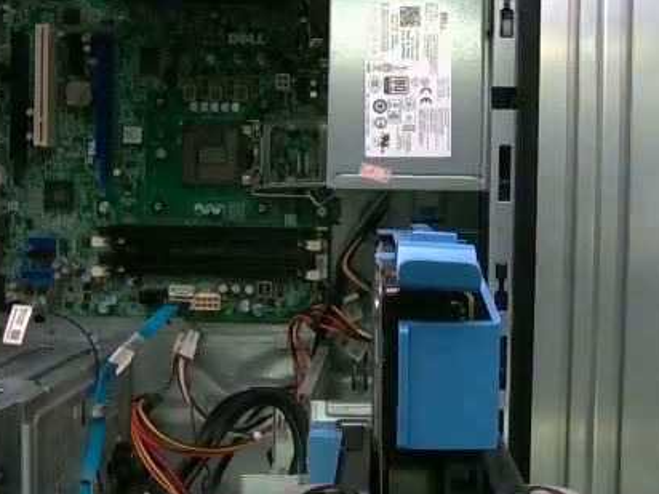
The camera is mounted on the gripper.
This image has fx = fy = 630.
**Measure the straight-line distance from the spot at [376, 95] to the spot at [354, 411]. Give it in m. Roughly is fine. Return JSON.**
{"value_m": 0.15}

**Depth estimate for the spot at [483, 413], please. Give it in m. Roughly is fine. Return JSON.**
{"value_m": 0.12}

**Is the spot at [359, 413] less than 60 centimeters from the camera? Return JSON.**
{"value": true}

